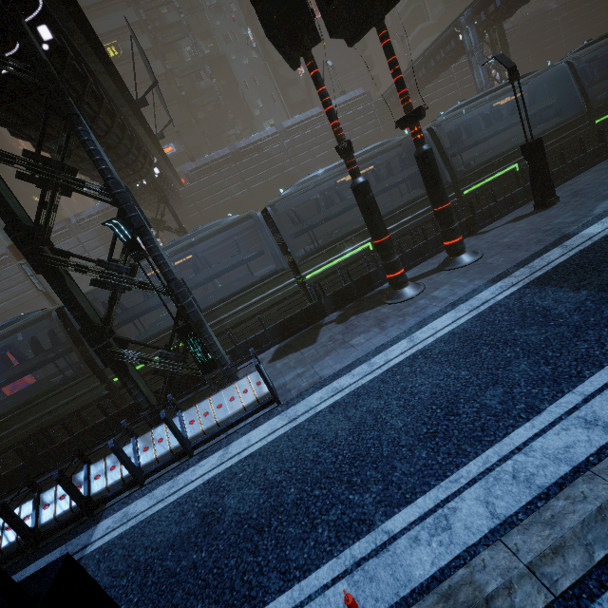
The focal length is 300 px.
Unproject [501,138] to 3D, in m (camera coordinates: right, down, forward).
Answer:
(15.44, -12.99, 23.81)

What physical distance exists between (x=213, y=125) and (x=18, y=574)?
49.4 meters

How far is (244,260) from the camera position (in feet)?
42.1

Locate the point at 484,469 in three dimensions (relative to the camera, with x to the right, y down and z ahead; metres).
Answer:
(2.25, 2.07, 3.80)

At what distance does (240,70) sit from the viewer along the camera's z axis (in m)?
43.5

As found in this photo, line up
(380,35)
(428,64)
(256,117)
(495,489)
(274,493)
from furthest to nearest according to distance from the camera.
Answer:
(256,117) → (428,64) → (380,35) → (274,493) → (495,489)

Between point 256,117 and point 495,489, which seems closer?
point 495,489

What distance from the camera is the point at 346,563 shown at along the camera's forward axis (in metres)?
3.54

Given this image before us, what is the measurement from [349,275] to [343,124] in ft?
104

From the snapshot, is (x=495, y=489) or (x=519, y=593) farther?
(x=495, y=489)

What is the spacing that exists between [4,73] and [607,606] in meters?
14.5

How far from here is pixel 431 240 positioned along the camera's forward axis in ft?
40.2

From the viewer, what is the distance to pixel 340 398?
650cm

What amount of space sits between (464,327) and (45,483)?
12997 mm

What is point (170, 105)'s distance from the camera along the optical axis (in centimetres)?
3975

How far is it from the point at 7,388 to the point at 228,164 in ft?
109

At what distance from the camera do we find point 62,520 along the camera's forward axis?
6.80 meters

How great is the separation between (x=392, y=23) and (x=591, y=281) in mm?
79441

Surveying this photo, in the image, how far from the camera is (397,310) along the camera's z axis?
925 cm

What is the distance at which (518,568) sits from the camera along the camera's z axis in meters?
2.83

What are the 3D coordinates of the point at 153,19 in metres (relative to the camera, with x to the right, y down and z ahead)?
(-19.84, -37.50, 40.06)

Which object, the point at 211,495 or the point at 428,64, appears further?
the point at 428,64

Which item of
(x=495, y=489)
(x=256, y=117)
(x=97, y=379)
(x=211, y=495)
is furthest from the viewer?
(x=256, y=117)
